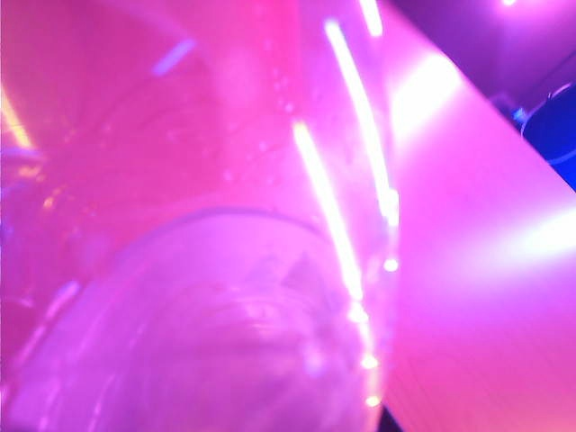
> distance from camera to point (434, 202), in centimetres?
41.5
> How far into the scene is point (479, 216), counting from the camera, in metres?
0.440
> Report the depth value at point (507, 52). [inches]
43.5
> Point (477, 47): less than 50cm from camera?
no
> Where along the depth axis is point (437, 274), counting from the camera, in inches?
14.2
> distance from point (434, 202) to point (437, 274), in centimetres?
8.6
